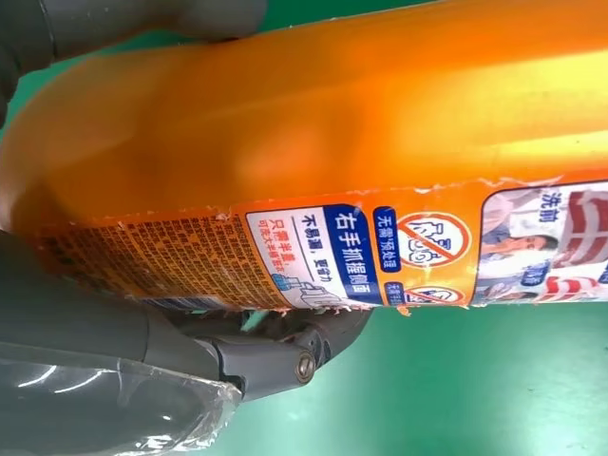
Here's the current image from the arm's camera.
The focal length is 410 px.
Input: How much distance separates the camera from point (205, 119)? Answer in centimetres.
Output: about 9.2 centimetres
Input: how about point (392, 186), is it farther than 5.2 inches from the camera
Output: no
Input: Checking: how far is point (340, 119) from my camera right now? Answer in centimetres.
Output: about 8.6 centimetres
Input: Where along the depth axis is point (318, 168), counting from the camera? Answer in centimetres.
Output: about 8.8 centimetres
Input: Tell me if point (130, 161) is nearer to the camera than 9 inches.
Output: yes
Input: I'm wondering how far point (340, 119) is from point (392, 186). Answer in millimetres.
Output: about 18 millimetres
